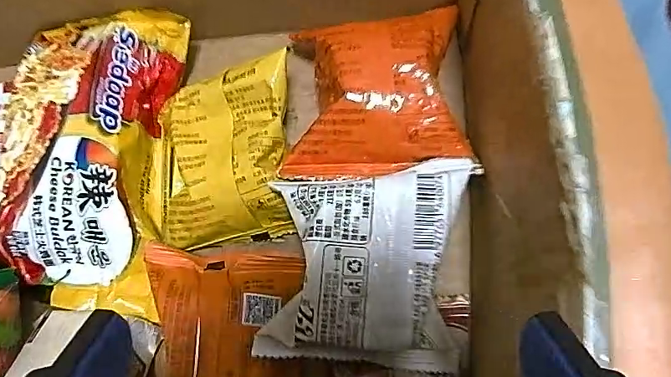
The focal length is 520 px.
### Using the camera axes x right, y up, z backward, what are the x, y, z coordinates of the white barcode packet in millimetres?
(21, -31, -190)

